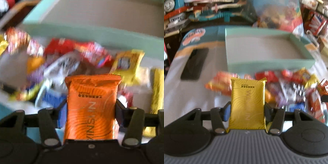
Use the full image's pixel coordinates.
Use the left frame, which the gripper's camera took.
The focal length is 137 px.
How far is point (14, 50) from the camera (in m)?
0.317
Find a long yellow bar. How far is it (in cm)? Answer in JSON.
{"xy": [157, 89], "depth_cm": 23.0}
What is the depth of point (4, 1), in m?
0.547
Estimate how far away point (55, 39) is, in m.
0.330
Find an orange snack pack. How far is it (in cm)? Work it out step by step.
Pixel: (92, 107)
Edges: (67, 106), (115, 107)
Size in the image = √((115 − 67)² + (107 − 106)²) = 48 px
Actual size ≈ 4.3 cm
Distance = focal length × actual size ÷ size in the image = 137 × 4.3 ÷ 48 = 12.3 cm
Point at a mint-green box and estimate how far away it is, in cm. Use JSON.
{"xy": [100, 40], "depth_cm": 29.5}
